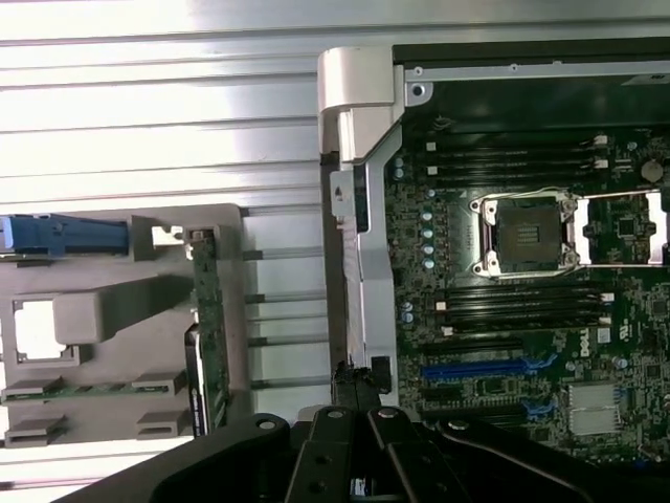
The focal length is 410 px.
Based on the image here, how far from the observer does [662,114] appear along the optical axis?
12.85 inches

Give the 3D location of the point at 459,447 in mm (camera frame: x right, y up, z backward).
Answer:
(29, -45, -96)

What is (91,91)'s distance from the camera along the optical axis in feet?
1.207

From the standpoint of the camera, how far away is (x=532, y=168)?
1.181 feet

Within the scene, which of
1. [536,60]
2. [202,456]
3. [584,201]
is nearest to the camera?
[202,456]

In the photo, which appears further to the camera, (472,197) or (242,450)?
(472,197)

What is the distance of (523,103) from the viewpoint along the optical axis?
274 millimetres

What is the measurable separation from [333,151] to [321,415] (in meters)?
0.241

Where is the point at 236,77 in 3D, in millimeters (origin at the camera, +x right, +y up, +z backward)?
(-89, 162, -370)

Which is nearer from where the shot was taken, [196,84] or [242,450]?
[242,450]

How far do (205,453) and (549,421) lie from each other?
37.6 centimetres

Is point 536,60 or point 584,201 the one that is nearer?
point 536,60

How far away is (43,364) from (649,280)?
54.5cm

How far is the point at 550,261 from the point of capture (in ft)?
1.192

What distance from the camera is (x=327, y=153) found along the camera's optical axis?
322 mm

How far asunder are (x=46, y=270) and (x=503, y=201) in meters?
0.410

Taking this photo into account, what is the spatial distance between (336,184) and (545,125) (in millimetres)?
228

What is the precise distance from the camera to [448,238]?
0.360 metres

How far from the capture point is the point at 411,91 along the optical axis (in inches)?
8.32

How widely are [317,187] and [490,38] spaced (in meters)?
0.208

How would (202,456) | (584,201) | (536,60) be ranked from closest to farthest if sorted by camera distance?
1. (202,456)
2. (536,60)
3. (584,201)

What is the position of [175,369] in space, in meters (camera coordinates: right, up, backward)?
(-0.144, -0.103, -0.373)

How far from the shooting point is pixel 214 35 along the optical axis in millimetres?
369
